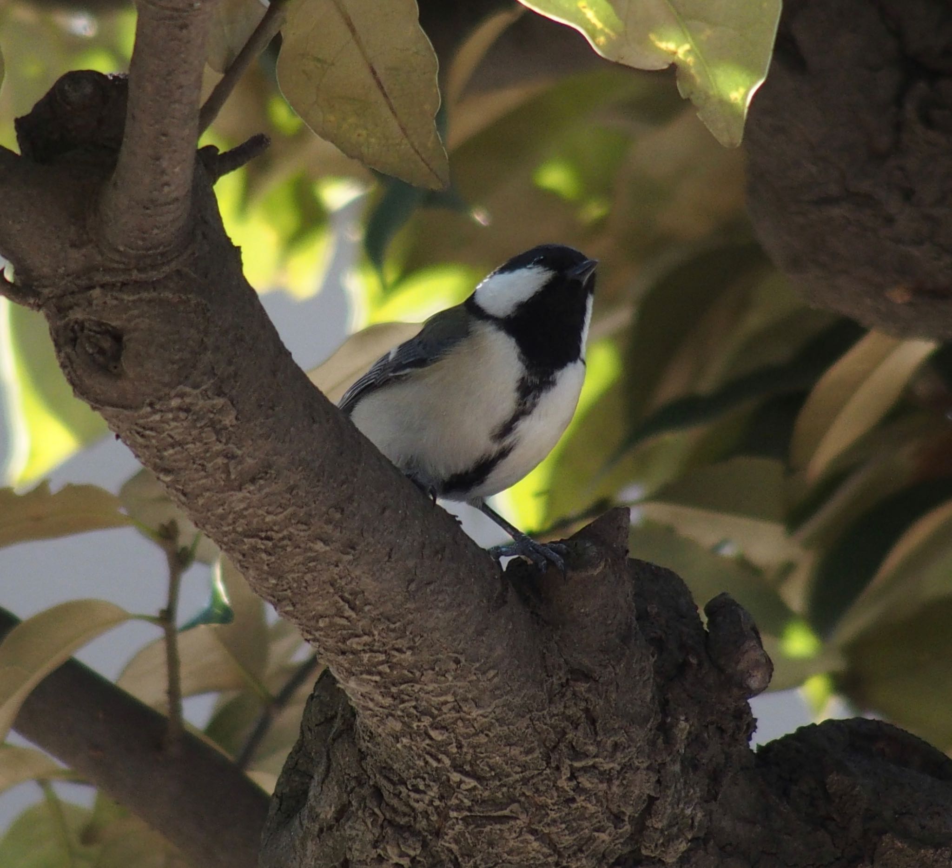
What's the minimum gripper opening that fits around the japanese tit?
Best guess: 5.4 cm.
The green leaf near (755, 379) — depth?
Its depth is about 60.3 cm.
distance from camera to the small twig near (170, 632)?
50.0 cm or so.
